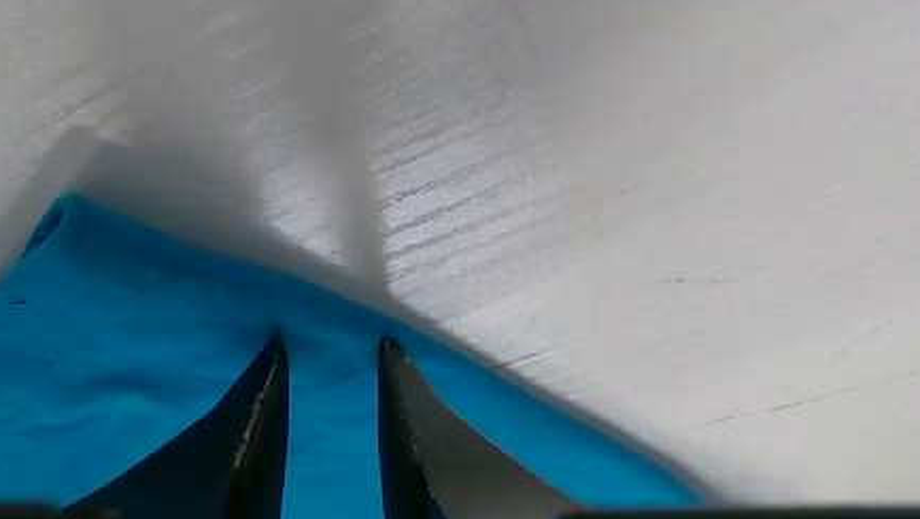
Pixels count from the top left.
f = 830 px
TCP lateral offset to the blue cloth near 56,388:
left 0.048 meters
